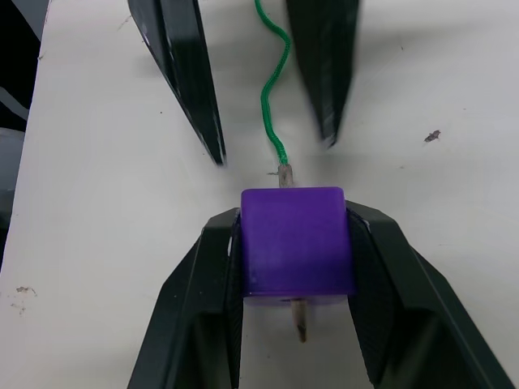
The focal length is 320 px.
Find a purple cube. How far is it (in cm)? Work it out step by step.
Pixel: (298, 240)
Endpoints: (294, 188), (299, 298)
Size in pixels = sqrt((299 - 294)**2 + (298 - 188)**2) = 110 px
Physical size ~ 2.8 cm
Depth = focal length * physical size / size in pixels = 320 * 2.8 / 110 = 8.1 cm
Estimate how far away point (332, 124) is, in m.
0.080
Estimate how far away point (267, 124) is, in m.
0.127
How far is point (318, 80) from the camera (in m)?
0.079
